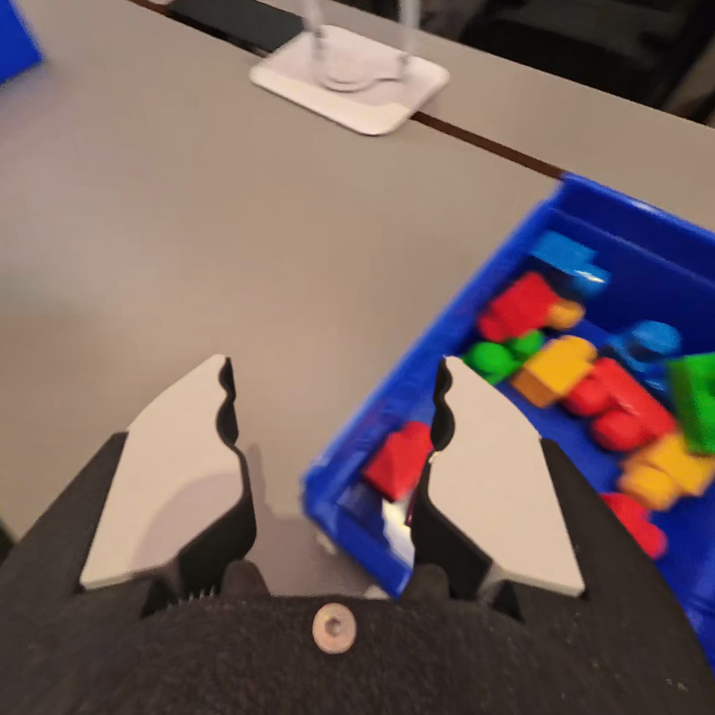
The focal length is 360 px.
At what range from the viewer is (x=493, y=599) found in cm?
6.1

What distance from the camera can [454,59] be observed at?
52.7cm

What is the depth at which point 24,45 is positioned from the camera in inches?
19.89

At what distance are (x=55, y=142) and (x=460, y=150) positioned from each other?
502 mm

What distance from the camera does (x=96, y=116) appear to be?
47.3 cm

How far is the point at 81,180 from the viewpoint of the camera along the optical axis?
1.371 feet

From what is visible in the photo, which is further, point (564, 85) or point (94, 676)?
point (564, 85)

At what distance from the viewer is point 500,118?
471 mm

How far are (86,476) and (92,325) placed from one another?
32.9 centimetres

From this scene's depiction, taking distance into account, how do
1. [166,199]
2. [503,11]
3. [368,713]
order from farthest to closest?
[503,11] → [166,199] → [368,713]

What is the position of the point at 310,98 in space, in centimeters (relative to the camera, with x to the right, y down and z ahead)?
(-6.4, -33.0, 48.4)

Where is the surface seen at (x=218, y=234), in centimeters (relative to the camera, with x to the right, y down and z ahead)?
(-15.1, -12.8, 38.2)

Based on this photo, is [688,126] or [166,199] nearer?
[166,199]

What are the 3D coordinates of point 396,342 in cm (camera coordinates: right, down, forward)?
(3.3, -1.1, 32.6)

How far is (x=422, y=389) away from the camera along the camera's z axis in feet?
0.88

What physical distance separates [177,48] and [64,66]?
0.17 meters

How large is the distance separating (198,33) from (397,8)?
2.08 m

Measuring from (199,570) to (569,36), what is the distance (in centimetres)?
131.0

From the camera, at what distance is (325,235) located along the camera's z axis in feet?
1.26

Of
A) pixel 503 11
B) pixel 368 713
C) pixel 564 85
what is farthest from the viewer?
pixel 503 11

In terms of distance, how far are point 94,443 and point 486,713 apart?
33.5 cm

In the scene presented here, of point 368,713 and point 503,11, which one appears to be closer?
point 368,713

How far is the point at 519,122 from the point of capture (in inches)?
18.38
